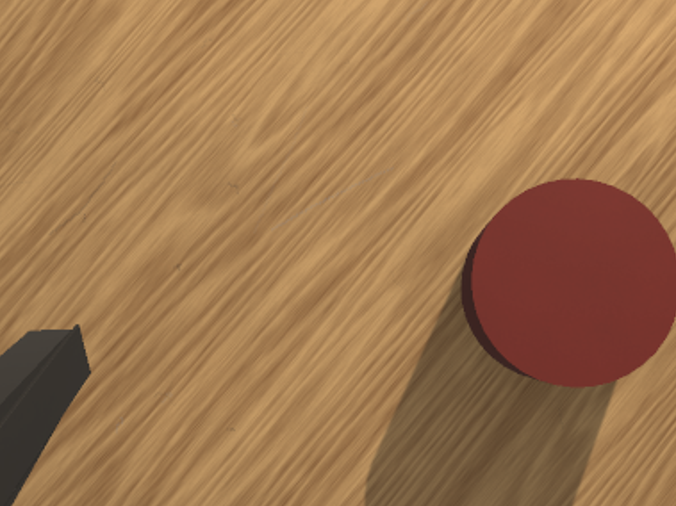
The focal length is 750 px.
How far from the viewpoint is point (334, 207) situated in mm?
207

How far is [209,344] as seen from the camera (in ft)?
0.672

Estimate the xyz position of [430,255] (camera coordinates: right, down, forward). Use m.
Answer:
(0.025, 0.001, 0.204)

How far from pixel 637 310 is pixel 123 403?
135mm

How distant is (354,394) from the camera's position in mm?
201

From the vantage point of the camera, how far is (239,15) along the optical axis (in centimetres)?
21.5

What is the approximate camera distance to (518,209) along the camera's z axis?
0.583 ft

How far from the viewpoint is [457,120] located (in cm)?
20.8

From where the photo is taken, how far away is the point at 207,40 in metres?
0.214

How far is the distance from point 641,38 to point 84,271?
0.167m

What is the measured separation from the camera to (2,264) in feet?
0.692

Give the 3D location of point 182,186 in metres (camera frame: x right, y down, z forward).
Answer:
(-0.042, -0.018, 0.210)
